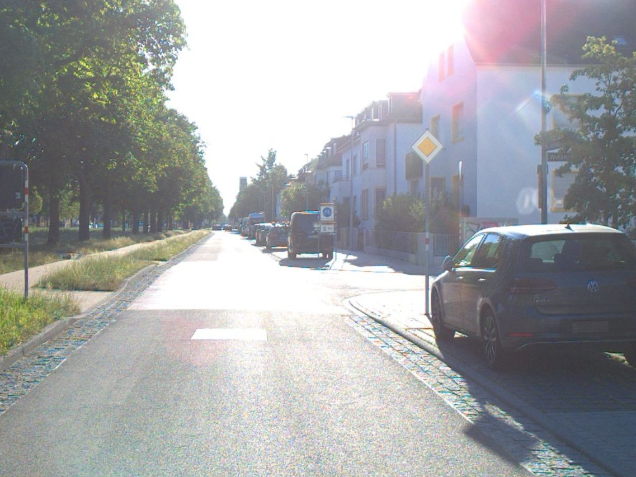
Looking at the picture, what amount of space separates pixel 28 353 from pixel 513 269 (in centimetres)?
543

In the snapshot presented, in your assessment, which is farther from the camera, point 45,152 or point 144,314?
point 45,152

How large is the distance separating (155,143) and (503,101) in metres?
21.9

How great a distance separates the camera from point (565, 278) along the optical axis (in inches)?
359

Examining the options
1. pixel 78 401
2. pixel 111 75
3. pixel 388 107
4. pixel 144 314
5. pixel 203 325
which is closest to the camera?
pixel 78 401

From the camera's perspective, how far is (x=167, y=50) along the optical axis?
30.3 meters

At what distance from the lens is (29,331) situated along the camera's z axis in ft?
36.3

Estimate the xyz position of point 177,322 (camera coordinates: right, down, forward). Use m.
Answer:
(-2.09, 1.20, 13.38)

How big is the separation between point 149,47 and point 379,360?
23.3 m

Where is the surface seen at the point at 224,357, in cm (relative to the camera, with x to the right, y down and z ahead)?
(-100, 120, 958)

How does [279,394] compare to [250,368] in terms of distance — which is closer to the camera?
[279,394]

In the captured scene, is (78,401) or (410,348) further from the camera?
(410,348)

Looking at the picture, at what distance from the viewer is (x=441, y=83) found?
4232cm

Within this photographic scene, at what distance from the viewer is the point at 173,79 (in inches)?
1264

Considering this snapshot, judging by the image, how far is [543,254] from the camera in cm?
934

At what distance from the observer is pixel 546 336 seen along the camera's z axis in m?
9.07

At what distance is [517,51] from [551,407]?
104 ft

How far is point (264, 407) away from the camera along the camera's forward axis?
23.5 feet

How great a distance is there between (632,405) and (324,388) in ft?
8.46

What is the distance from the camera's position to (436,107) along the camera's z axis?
142ft

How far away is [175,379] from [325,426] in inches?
85.9

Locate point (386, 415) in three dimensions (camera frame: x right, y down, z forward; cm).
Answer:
(53, 132, 716)

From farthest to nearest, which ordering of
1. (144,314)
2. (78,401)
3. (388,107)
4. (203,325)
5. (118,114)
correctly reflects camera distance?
(388,107)
(118,114)
(144,314)
(203,325)
(78,401)
